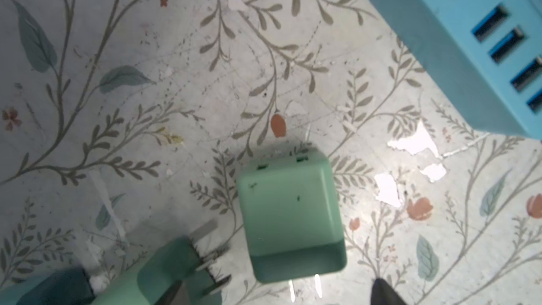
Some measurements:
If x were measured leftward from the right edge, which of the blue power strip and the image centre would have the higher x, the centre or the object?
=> the centre
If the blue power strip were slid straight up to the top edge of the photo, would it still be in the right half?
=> yes
